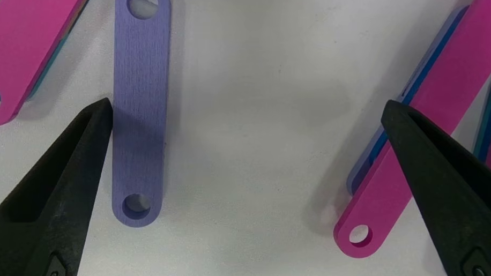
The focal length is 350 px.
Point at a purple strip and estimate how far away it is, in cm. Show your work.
Pixel: (141, 103)
Opposite edges: (113, 102), (167, 103)
Span in the image = sqrt((167 - 113)^2 + (103 - 102)^2) = 54 px
Real span: about 1.8 cm
Distance = focal length * real span / span in the image = 350 * 1.8 / 54 = 11.7 cm
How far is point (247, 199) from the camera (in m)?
0.139
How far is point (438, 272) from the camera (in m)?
0.157
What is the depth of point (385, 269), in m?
0.153
